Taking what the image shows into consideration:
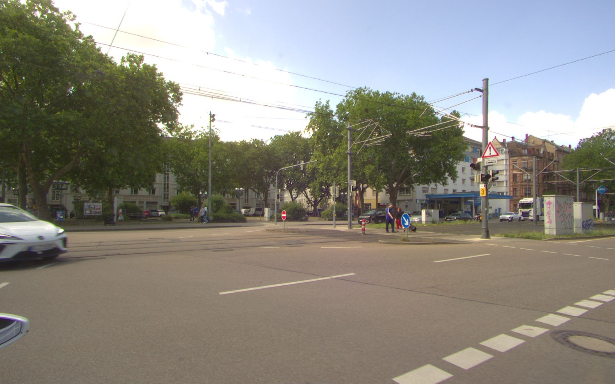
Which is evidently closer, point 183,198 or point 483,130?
point 483,130

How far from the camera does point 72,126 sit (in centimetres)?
2465

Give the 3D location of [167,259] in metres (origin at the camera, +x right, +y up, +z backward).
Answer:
(-3.89, -1.63, -8.73)

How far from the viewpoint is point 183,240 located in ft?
45.4

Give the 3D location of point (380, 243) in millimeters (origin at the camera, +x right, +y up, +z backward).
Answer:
(2944, -1776, -12824)

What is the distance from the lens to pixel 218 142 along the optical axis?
6367 cm

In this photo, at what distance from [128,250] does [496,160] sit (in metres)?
15.6

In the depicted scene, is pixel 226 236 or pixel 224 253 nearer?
pixel 224 253

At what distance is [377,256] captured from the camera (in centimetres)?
974

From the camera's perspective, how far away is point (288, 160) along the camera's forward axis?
2662 inches

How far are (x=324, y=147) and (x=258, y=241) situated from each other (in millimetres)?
47799

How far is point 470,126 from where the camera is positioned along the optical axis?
15.4 m

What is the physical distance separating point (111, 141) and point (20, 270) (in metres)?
28.4

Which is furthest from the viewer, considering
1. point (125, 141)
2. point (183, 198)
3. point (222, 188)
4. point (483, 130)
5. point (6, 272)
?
point (222, 188)

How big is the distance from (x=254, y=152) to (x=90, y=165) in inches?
1351

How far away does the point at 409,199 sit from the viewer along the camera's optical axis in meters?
70.4

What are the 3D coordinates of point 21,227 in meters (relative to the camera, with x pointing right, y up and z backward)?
(-7.10, -0.71, -7.80)

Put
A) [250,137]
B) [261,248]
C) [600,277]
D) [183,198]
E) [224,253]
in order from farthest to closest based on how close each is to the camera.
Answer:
[250,137]
[183,198]
[261,248]
[224,253]
[600,277]

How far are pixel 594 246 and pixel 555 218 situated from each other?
10.3 feet

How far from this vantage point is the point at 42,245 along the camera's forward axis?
7867 mm

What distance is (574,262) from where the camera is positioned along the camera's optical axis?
940 cm

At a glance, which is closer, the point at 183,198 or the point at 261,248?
the point at 261,248

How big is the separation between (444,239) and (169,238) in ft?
42.2
